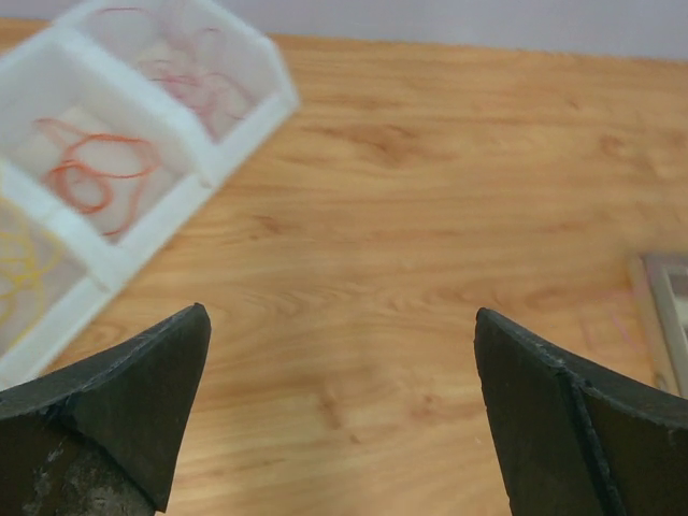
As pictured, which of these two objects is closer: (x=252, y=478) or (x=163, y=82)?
(x=252, y=478)

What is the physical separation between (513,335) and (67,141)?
45.0 centimetres

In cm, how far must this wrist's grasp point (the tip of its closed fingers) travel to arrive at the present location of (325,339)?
27.9

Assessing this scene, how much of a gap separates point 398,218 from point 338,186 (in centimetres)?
7.1

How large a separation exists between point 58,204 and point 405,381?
317mm

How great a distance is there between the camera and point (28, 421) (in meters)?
0.063

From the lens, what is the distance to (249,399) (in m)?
0.389

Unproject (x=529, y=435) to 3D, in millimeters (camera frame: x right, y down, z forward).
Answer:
(42, 40, 105)

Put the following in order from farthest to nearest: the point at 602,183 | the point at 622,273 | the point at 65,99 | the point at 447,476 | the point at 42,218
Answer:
the point at 602,183 > the point at 622,273 > the point at 65,99 > the point at 447,476 > the point at 42,218

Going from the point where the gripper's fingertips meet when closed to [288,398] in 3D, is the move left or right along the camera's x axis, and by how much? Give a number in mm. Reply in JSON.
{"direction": "left", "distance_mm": 46}

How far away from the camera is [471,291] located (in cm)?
47.5

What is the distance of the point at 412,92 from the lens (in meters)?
0.553

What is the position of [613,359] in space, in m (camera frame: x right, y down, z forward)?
(0.284, 0.107, 0.485)

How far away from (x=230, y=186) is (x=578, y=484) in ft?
1.372

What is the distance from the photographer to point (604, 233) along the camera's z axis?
1.784 feet

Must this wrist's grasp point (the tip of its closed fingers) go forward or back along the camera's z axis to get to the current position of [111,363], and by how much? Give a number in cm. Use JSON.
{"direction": "back", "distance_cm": 5.5}

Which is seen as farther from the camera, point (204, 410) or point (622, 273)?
point (622, 273)

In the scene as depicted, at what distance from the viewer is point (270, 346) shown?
0.409 meters

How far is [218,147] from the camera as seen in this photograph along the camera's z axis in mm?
414

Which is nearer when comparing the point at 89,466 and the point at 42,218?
the point at 89,466

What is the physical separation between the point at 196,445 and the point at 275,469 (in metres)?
0.067

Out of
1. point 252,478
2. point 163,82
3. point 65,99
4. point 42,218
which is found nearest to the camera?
point 42,218

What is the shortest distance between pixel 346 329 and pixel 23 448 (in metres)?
0.374

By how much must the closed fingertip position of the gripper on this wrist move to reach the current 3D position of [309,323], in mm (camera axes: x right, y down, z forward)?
(-30, 41, 275)

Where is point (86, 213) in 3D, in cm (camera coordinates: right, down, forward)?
(-22.8, -3.9, 40.8)

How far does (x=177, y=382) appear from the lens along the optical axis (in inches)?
4.74

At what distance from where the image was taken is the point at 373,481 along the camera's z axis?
15.26 inches
